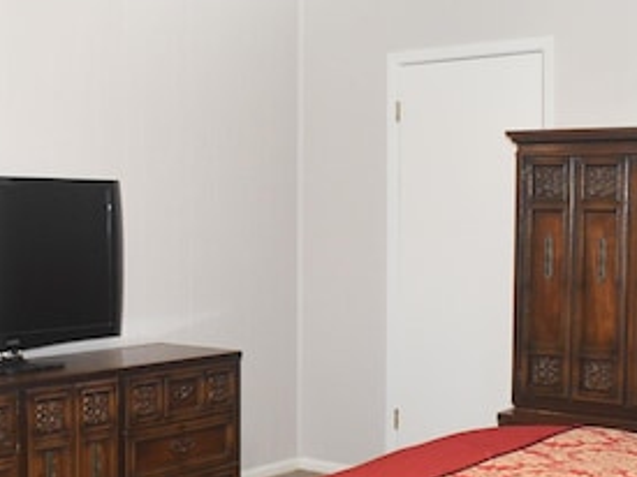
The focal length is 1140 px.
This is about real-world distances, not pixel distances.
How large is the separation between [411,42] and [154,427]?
2378 mm

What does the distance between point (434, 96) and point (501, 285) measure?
1.00 meters

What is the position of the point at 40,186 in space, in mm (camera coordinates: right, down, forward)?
(-1077, -202, 4407)

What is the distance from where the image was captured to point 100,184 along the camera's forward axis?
4643mm

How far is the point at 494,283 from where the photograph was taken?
17.8 feet

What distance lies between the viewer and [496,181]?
5.41m

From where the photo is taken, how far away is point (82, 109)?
4.93 meters

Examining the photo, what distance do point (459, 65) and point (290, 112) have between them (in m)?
1.00

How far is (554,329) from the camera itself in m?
4.65

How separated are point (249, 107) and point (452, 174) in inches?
43.0

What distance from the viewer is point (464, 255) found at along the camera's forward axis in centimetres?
553

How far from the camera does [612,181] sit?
14.8 ft

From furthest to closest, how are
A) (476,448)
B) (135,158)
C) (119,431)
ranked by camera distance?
(135,158) > (119,431) > (476,448)

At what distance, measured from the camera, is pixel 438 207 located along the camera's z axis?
561cm

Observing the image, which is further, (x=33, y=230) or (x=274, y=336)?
(x=274, y=336)

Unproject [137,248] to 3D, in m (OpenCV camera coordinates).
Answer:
(-0.82, 0.05, 5.19)

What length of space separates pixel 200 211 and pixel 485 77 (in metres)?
1.51

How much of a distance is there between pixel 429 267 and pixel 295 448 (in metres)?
1.27

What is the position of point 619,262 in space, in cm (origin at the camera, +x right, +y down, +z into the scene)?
(118, 10, 448)

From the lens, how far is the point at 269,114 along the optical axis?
19.4 ft

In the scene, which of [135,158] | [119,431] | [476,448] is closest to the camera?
[476,448]

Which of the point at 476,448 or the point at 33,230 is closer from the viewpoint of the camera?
the point at 476,448
